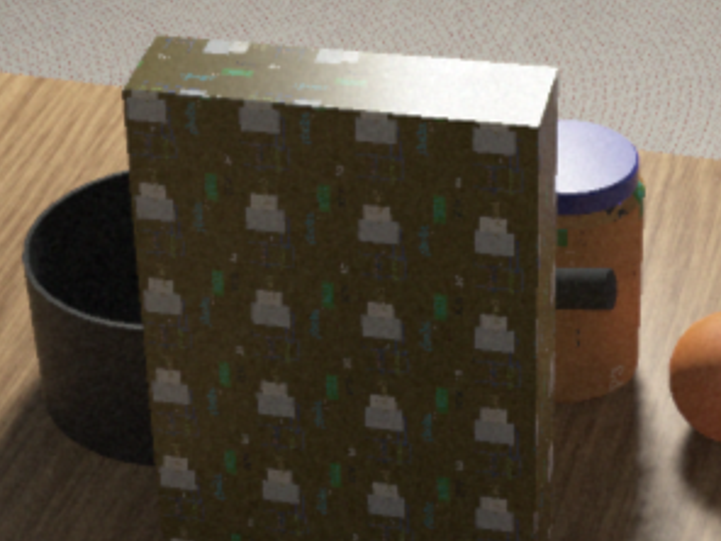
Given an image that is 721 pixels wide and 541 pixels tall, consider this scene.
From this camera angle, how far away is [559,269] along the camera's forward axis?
1309 mm

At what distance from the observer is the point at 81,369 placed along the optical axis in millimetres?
1353

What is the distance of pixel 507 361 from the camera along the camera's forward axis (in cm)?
120.2

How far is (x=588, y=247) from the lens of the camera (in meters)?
1.35

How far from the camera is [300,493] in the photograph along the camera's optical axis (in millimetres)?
1278

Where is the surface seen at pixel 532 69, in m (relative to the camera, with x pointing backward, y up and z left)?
(-1.169, 0.094, -0.080)

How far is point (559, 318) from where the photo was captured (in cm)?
137.3

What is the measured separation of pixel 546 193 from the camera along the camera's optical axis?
46.16 inches

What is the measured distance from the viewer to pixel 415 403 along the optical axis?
1.23m

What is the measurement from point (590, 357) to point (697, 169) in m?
0.27

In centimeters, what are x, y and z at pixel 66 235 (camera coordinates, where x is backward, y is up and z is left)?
(-144.0, 2.0, 17.1)

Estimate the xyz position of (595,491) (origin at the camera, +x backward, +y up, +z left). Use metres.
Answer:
(-1.348, -0.118, -0.126)

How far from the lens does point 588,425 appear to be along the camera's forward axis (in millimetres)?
1396
